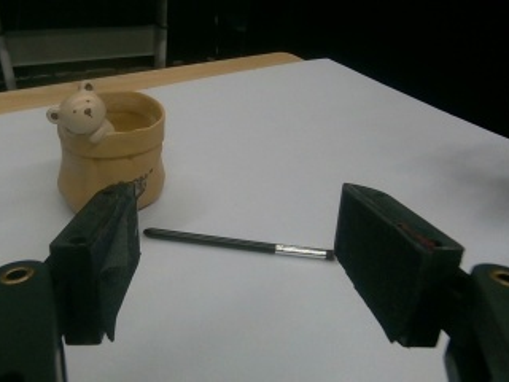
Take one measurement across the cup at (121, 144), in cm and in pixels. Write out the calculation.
Actual size ≈ 7.2 cm
Opposite edges: (61, 149), (163, 141)
Size in pixels = √((163 − 61)² + (149 − 141)²) = 102 px
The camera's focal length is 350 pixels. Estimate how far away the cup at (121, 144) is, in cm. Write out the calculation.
Distance from the camera = focal length × actual size ÷ size in pixels = 350 × 7.2 ÷ 102 = 24.7 cm
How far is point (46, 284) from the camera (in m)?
0.065
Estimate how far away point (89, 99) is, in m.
0.214
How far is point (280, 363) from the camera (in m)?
0.202
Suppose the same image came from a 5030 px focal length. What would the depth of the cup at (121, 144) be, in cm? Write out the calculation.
Distance from the camera = focal length × actual size ÷ size in pixels = 5030 × 7.2 ÷ 102 = 355.1 cm
